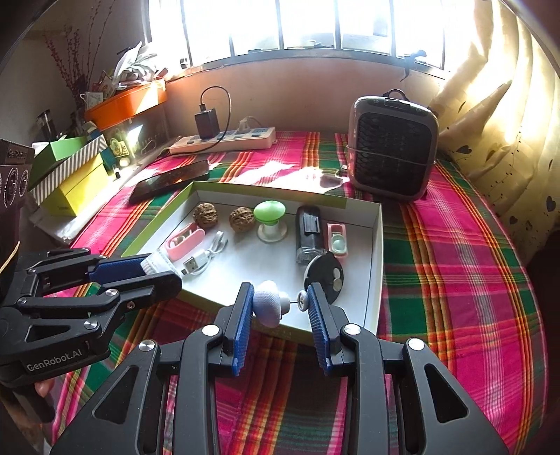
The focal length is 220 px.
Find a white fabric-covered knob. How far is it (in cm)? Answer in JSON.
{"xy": [271, 303], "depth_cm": 10.3}
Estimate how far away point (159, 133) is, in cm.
54.7
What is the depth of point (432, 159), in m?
0.20
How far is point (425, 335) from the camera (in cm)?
13.7
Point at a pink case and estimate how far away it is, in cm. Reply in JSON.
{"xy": [193, 234], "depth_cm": 22.3}
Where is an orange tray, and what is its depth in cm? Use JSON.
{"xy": [133, 102], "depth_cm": 38.0}
